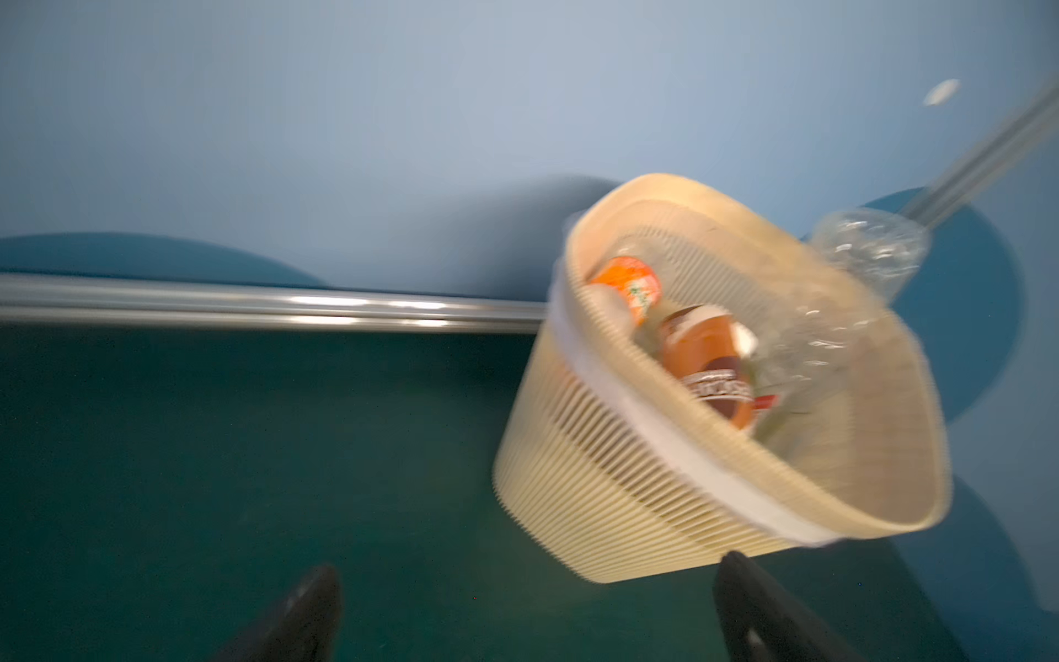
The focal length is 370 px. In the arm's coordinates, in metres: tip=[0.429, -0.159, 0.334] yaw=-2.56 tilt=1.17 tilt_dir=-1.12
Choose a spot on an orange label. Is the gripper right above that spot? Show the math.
Orange label: at (626, 274)
Spot straight below the gripper: (416, 654)
Error right in the picture ≈ 0.112 m
Error up in the picture ≈ 0.222 m
Picture right, in the arm's axes = (cos(yaw), sin(yaw)) = (cos(-2.56), sin(-2.56)) = (-0.836, -0.549)
Picture up, in the arm's axes = (-sin(yaw), cos(yaw)) = (0.549, -0.836)
Move = error right × picture right + error up × picture up = 0.112 × (-0.836, -0.549) + 0.222 × (0.549, -0.836) = (0.028, -0.247) m
Target = tip + move = (0.429, -0.159) + (0.028, -0.247) = (0.457, -0.406) m
Distance to move = √(0.028² + (-0.247)²) = 0.249 m
Lined up (within 0.02 m)? 0.249 ≥ 0.02, so no
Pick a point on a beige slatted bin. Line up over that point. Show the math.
Beige slatted bin: at (630, 479)
Spot straight below the gripper: (416, 654)
Error right in the picture ≈ 0.100 m
Error up in the picture ≈ 0.071 m
Picture right, in the arm's axes = (cos(yaw), sin(yaw)) = (cos(-2.56), sin(-2.56)) = (-0.836, -0.549)
Picture up, in the arm's axes = (-sin(yaw), cos(yaw)) = (0.549, -0.836)
Move = error right × picture right + error up × picture up = 0.100 × (-0.836, -0.549) + 0.071 × (0.549, -0.836) = (-0.045, -0.114) m
Target = tip + move = (0.429, -0.159) + (-0.045, -0.114) = (0.384, -0.273) m
Distance to move = √((-0.045)² + (-0.114)²) = 0.123 m
Lined up already (within 0.02 m)? 0.123 ≥ 0.02, so no
